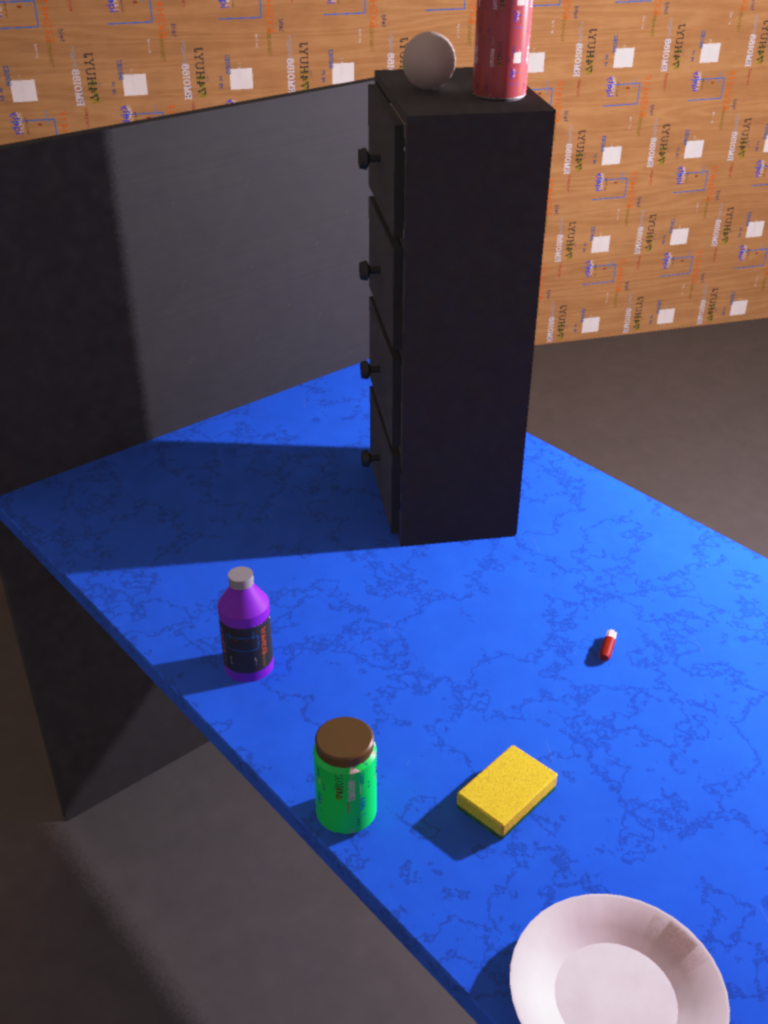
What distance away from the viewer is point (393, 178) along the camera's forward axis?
4.144ft

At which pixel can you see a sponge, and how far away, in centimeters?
(506, 791), 113.8 centimeters

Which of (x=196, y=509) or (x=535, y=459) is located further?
(x=535, y=459)

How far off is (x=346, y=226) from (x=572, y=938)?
4.280ft

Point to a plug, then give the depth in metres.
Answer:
[607,646], 1.350 metres

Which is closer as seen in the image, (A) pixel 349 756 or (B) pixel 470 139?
(A) pixel 349 756

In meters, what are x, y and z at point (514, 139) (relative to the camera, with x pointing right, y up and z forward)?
(0.155, 0.444, 1.237)

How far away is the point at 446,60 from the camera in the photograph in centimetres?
127.4

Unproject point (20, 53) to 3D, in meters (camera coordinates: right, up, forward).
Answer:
(-1.027, 1.295, 2.935)

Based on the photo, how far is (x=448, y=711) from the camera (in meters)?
1.272

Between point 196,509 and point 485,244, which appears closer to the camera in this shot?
point 485,244

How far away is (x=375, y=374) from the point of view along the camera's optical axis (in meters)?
1.577

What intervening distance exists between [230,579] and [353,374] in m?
0.855

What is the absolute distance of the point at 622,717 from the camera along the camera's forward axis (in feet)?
4.150

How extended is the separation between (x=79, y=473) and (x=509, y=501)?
2.344 feet

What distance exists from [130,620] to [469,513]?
0.509 m

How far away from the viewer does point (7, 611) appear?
103.39 inches

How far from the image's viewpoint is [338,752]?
41.72 inches

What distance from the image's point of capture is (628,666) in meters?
1.339
